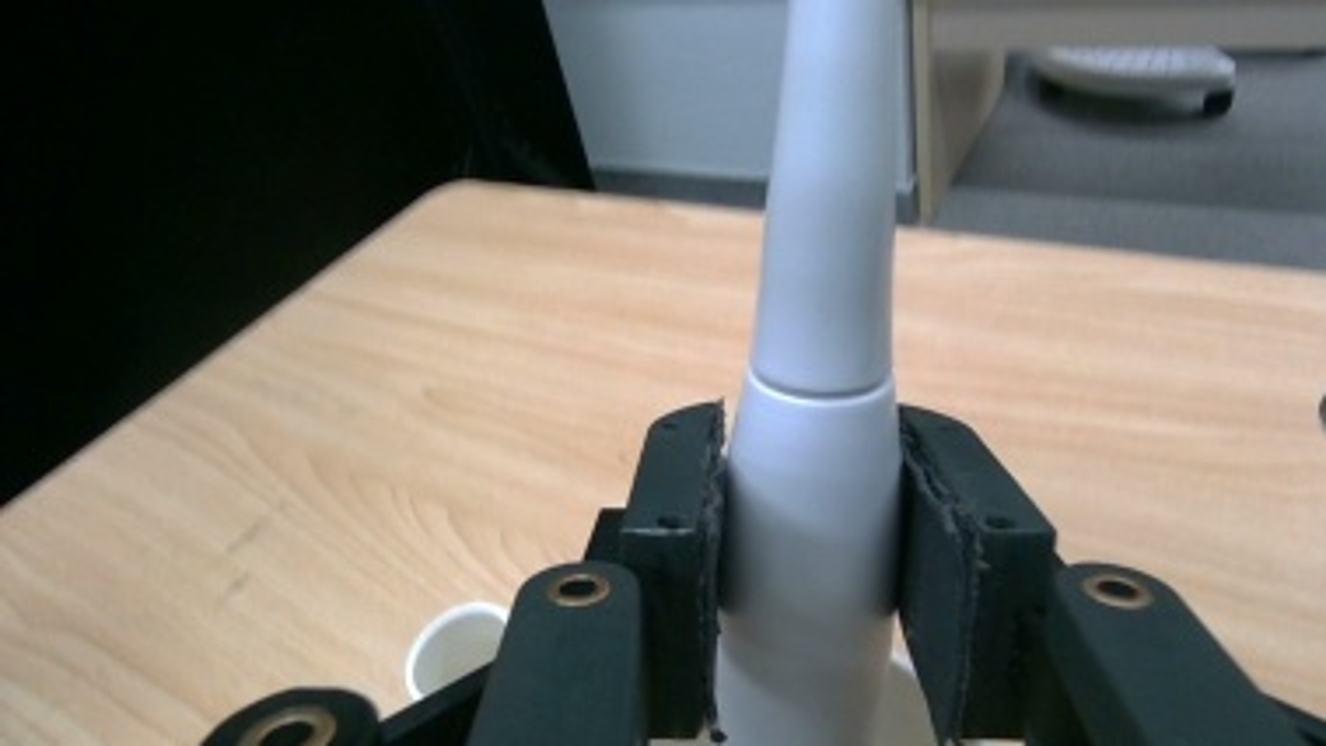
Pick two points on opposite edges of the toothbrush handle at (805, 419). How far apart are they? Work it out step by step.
True size: about 1.8 cm
Edges: (737, 416), (898, 425)
Size in the image = sqrt((898 - 737)^2 + (425 - 416)^2) = 161 px
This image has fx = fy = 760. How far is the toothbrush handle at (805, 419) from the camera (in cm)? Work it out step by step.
Distance from the camera = focal length * true size / size in the image = 760 * 1.8 / 161 = 8.5 cm
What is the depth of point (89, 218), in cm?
85.0
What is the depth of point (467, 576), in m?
0.28
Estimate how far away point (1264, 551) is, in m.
0.23
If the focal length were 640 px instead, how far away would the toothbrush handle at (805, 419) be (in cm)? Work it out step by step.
Distance from the camera = focal length * true size / size in the image = 640 * 1.8 / 161 = 7.2 cm
